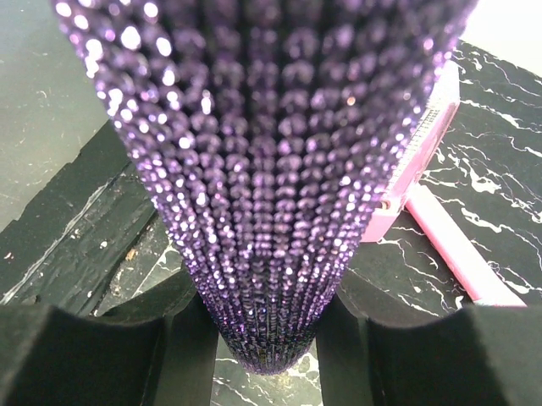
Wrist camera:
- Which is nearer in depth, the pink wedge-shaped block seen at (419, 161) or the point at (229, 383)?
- the pink wedge-shaped block seen at (419, 161)
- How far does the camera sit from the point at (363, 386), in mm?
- 65 mm
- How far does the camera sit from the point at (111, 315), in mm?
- 71 mm
